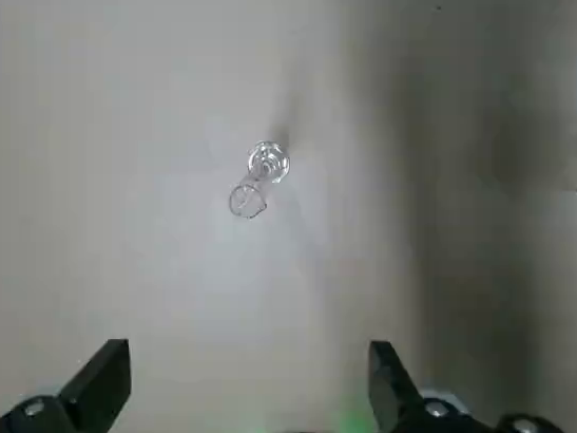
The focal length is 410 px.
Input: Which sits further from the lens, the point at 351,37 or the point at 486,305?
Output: the point at 486,305
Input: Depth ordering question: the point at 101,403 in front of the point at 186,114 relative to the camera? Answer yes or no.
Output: yes
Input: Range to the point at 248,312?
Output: 654mm
